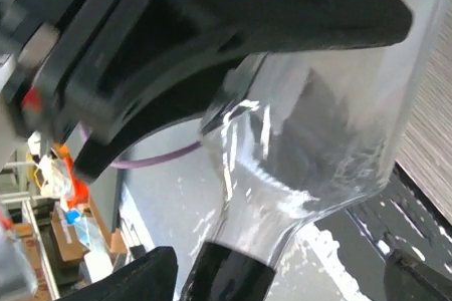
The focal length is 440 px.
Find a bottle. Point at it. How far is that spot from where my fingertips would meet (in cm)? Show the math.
Where the fingertips would meet: pixel (277, 252), depth ≈ 14.9 cm
Bottle: pixel (301, 129), depth ≈ 15.7 cm
Ahead = object depth − fingertip depth = 15.7 − 14.9 = 0.8 cm
Right of the fingertips ≈ 0.9 cm
Down from the fingertips ≈ -4.3 cm
Total distance = √(ahead² + right² + down²) = √(0.8² + 0.9² + (-4.3)²) = 4.5 cm
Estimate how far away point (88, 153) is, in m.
0.173
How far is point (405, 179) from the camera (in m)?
0.339
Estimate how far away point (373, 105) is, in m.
0.156
